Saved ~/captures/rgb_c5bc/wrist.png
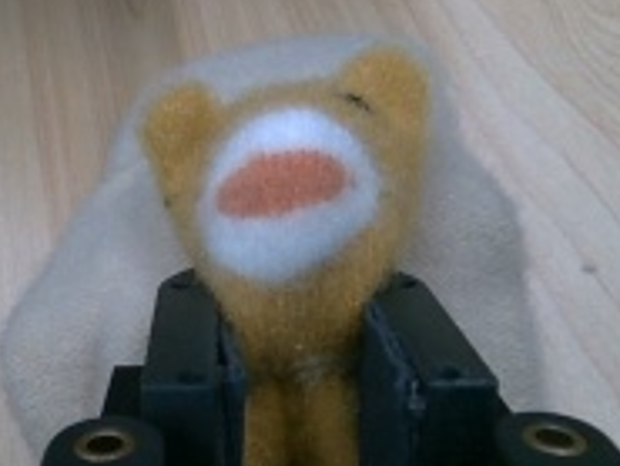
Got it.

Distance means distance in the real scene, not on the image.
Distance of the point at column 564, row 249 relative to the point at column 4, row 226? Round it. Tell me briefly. Roughly 7 inches.
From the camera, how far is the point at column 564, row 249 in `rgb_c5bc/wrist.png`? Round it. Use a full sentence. The point at column 564, row 249 in `rgb_c5bc/wrist.png` sits about 9 inches away.
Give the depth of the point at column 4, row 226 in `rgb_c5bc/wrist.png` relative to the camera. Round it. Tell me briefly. Depth: 9 inches.
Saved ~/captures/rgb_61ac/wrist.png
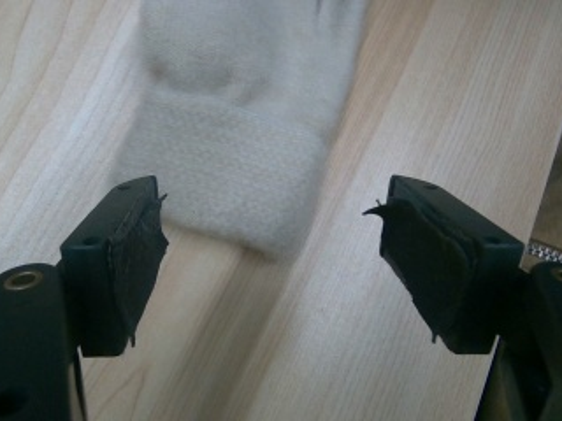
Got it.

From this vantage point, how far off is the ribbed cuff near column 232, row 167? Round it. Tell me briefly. About 6 inches.
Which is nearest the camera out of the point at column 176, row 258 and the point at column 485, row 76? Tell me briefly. That's the point at column 176, row 258.
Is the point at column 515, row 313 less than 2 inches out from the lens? no
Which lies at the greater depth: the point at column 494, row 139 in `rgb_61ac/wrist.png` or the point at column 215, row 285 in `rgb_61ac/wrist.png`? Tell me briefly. The point at column 494, row 139 in `rgb_61ac/wrist.png` is more distant.
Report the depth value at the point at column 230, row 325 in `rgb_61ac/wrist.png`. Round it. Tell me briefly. 6 inches from the camera.
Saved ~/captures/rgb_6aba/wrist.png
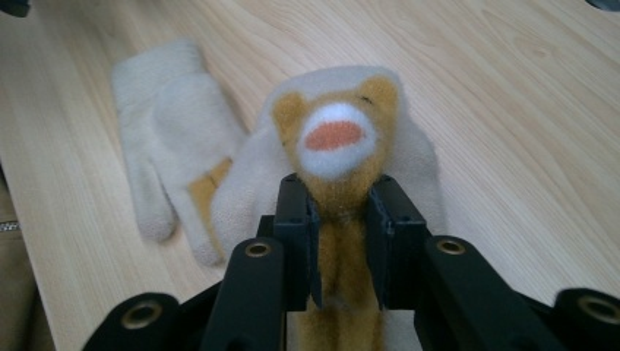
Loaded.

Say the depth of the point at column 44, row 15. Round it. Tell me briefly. Roughly 12 inches.
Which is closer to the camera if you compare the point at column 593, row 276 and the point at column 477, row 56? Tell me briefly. Closer: the point at column 593, row 276
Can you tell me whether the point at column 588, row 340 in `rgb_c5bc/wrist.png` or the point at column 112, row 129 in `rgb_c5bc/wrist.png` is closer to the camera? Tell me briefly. The point at column 588, row 340 in `rgb_c5bc/wrist.png` is nearer.
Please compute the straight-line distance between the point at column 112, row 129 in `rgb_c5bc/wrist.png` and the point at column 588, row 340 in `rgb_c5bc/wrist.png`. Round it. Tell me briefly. Close to 6 inches.
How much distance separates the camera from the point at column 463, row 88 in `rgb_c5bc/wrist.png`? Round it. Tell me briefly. It's 10 inches away.
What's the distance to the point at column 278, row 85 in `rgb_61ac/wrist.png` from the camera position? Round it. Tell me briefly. 6 inches from the camera.
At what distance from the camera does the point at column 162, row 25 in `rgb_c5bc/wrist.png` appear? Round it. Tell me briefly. 10 inches.
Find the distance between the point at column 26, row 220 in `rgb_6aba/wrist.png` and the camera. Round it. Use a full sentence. The camera is 9 inches from the point at column 26, row 220 in `rgb_6aba/wrist.png`.
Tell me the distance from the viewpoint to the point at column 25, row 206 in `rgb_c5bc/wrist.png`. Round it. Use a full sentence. The point at column 25, row 206 in `rgb_c5bc/wrist.png` sits about 9 inches away.
